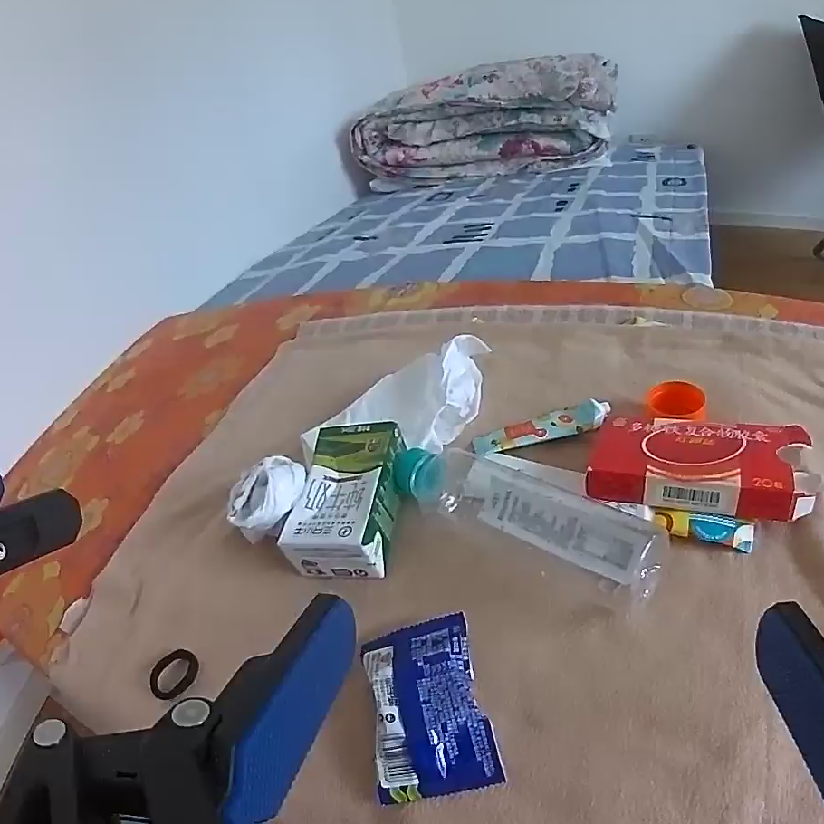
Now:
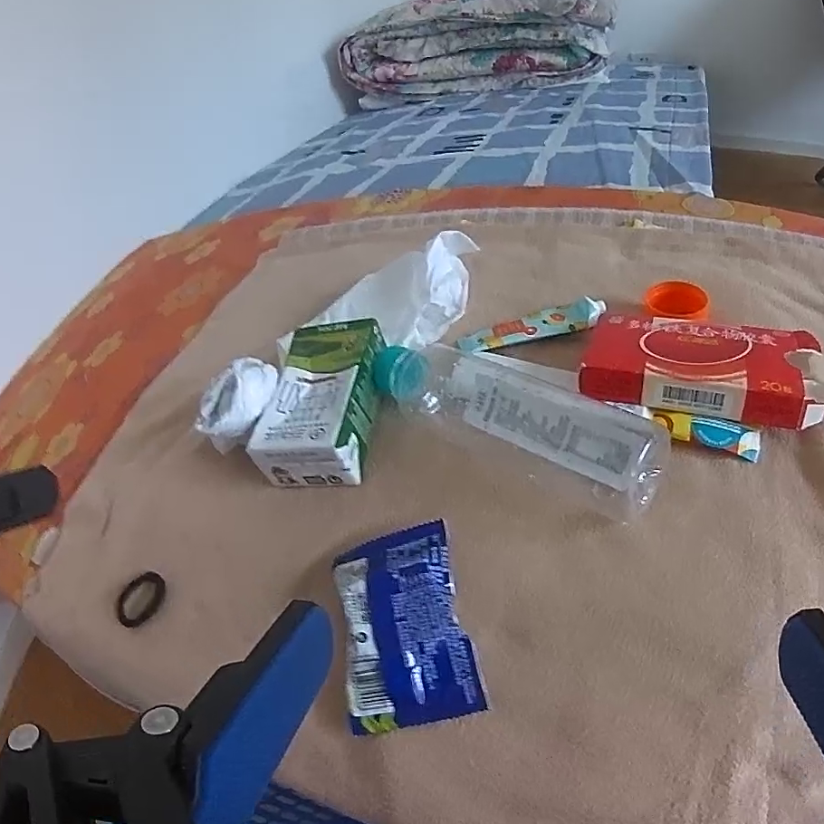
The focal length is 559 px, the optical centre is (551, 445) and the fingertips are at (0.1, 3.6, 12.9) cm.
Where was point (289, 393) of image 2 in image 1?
[316, 491]
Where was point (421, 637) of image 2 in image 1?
[444, 718]
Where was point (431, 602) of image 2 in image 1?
[453, 687]
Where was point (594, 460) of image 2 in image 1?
[600, 557]
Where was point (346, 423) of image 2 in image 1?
[371, 521]
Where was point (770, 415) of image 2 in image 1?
[762, 509]
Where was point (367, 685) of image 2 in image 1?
[394, 760]
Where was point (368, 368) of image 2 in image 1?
[391, 469]
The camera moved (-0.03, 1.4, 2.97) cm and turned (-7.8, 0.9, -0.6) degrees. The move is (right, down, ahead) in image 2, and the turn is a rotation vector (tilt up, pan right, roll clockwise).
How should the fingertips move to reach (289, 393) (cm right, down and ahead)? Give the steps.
In image 1: (316, 491)
Lens distortion: too large to triangulate
Depth ≈ 32.1 cm
Right of the camera ≈ -16.4 cm
Down from the camera ≈ -3.3 cm
Offset = (right, down, depth) − fingertips = (-16.4, -3.3, 32.1) − (0.1, 3.6, 12.9) = (-16.5, -6.9, 19.2) cm
Is that point where the fingertips would close? no
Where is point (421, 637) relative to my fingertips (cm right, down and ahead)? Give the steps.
In image 1: (444, 718)
Lens distortion: too large to triangulate
Depth ≈ 23.9 cm
Right of the camera ≈ -5.9 cm
Down from the camera ≈ 8.8 cm
Offset = (right, down, depth) − fingertips = (-5.9, 8.8, 23.9) − (0.1, 3.6, 12.9) = (-6.0, 5.2, 11.0) cm
Is that point where the fingertips would close? no
